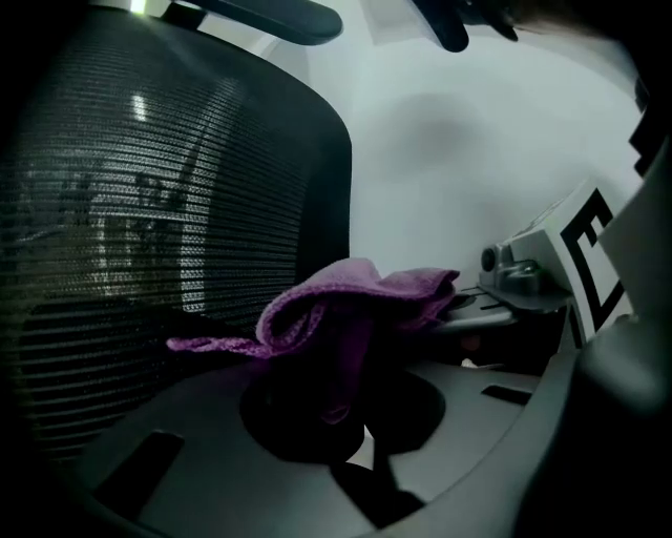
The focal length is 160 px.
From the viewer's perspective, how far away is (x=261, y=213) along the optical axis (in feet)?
0.476

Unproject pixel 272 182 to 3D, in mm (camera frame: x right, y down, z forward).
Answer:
(-67, -91, 146)

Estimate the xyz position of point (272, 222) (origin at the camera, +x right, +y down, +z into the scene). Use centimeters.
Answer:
(-6.4, -4.7, 14.8)

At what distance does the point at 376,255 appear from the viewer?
0.883ft

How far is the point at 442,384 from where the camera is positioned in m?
0.047

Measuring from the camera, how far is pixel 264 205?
0.476 feet

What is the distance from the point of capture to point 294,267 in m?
0.157

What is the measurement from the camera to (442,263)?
0.220 metres

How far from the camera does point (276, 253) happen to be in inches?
5.86

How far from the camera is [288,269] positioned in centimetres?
15.4

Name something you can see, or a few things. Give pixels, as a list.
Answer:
- cloth (347, 305)
